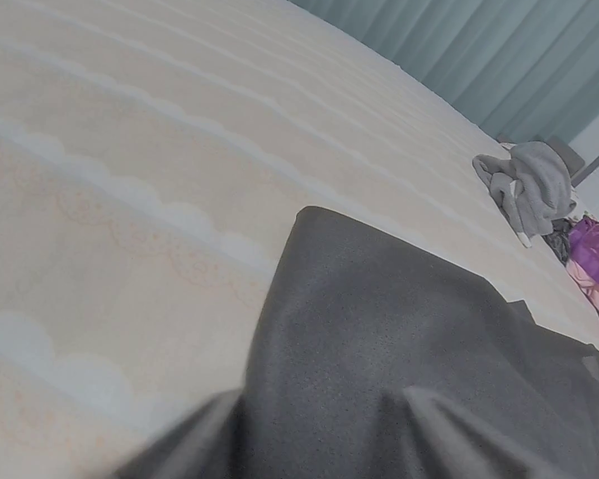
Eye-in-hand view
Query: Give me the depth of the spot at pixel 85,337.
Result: approximately 0.08 metres
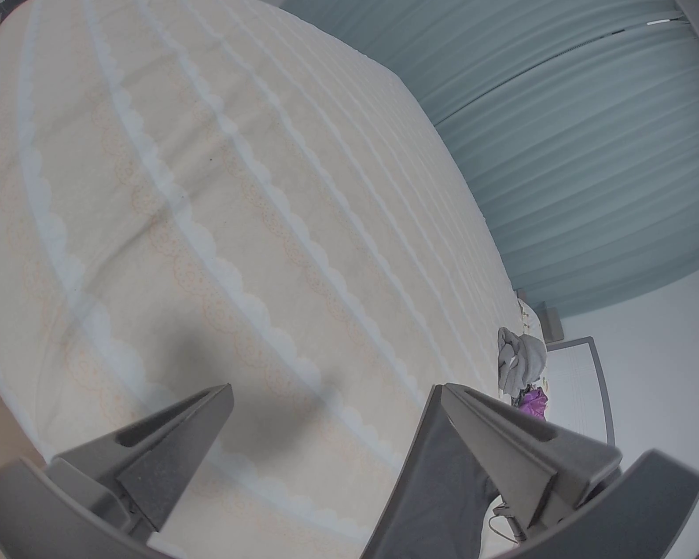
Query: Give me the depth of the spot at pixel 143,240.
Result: approximately 0.10 metres
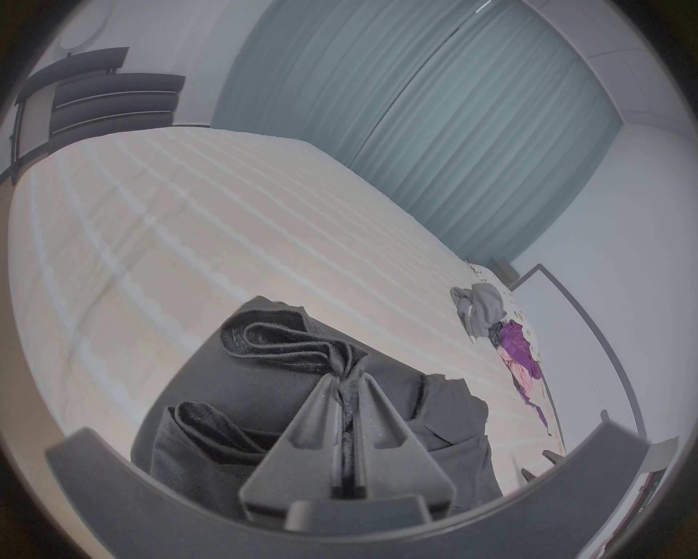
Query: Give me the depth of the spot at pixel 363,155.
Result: approximately 1.33 metres
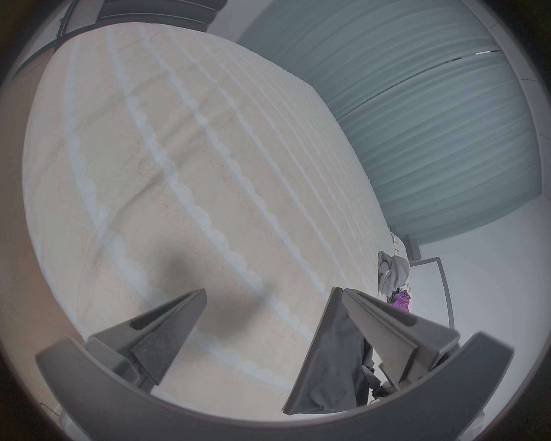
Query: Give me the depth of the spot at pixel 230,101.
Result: approximately 0.21 metres
